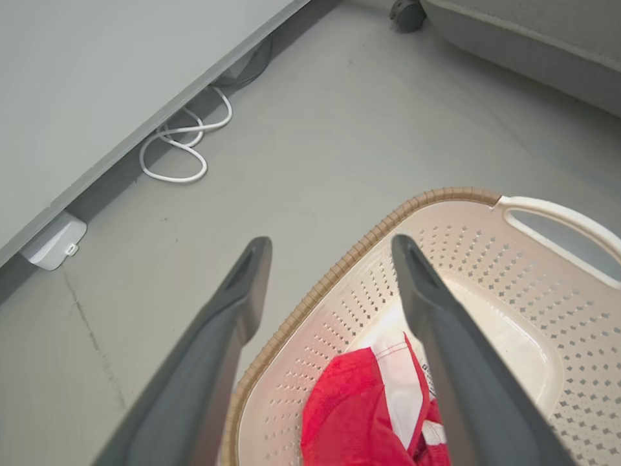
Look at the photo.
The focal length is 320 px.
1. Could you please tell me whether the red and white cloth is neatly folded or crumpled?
The red and white cloth is crumpled.
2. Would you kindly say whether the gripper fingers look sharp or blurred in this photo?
The gripper fingers look somewhat blurred.
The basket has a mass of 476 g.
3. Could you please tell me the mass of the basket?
The basket has a mass of 476 g.
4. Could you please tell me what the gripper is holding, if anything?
The gripper is not holding anything, as its fingers are open and empty.
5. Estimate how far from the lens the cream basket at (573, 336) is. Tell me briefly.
The cream basket at (573, 336) sits 10.3 inches from the camera.
